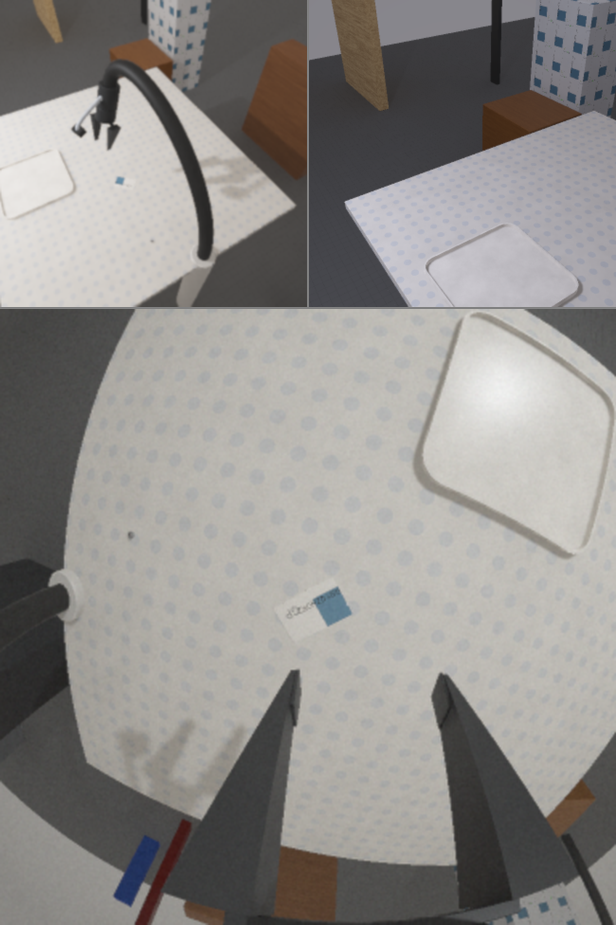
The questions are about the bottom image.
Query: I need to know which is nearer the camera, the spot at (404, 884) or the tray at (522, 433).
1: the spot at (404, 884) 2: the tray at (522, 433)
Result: 2: the tray at (522, 433)
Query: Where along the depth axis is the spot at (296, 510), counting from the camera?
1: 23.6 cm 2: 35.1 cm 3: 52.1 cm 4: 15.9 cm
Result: 2: 35.1 cm
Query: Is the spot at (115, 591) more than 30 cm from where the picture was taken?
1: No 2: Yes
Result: 2: Yes
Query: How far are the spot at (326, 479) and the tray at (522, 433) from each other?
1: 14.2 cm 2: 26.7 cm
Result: 2: 26.7 cm
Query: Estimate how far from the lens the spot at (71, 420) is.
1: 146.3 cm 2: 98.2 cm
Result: 2: 98.2 cm
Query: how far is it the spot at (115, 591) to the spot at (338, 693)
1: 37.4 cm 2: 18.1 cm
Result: 1: 37.4 cm
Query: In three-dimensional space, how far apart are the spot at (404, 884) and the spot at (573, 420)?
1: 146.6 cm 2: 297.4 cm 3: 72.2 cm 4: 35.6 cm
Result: 2: 297.4 cm
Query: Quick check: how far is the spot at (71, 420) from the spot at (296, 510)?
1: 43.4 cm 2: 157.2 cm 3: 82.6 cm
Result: 2: 157.2 cm
